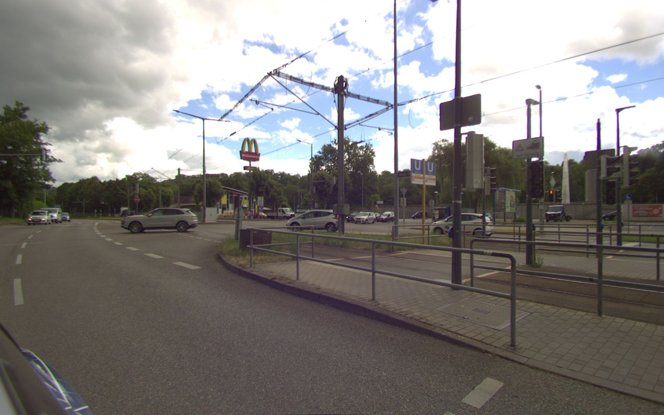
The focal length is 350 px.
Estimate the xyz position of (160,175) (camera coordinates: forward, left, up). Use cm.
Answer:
(4701, 2267, 415)

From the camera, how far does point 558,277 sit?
726 centimetres

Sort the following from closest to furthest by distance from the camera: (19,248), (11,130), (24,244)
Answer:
(19,248) < (24,244) < (11,130)

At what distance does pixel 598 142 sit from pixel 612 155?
1.65ft

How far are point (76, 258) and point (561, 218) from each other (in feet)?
178

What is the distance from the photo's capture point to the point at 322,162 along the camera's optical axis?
70.9 m

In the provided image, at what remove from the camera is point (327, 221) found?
79.8 feet

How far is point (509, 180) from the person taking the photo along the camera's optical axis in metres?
52.8

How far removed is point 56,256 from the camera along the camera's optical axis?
12204 millimetres

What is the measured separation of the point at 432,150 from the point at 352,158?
679 inches

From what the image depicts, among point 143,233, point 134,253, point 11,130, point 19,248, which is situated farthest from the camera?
point 11,130

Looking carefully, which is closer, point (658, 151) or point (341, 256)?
point (341, 256)

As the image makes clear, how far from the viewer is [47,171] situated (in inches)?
1734

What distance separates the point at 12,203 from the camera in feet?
127

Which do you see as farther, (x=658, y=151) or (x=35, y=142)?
(x=658, y=151)

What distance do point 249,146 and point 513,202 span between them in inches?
1781

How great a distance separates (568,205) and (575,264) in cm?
6998

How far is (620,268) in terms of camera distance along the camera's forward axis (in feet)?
26.9

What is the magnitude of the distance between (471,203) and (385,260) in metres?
54.8

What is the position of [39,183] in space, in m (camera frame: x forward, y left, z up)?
(44.27, 36.80, 2.83)

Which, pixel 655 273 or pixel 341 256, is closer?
pixel 655 273

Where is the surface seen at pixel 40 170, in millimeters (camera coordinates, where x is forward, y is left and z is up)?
(39350, 32671, 3948)

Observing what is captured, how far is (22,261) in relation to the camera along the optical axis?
11.0m
